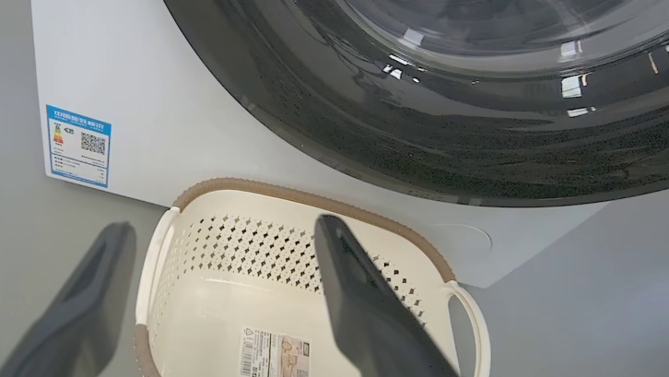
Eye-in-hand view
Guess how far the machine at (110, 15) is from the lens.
The z-distance from the camera to the machine at (110, 15) is 31.4 centimetres.
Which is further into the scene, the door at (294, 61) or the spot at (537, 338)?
Between the door at (294, 61) and the spot at (537, 338), the greater distance from the camera belongs to the spot at (537, 338).
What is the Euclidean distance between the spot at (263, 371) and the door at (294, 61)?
Measured point to point, the spot at (263, 371) and the door at (294, 61) are 31.3 centimetres apart.
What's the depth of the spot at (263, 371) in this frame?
The depth of the spot at (263, 371) is 46.4 centimetres.
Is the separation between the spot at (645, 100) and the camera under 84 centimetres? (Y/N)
Y.
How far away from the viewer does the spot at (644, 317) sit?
The spot at (644, 317) has a depth from the camera of 79.0 centimetres.
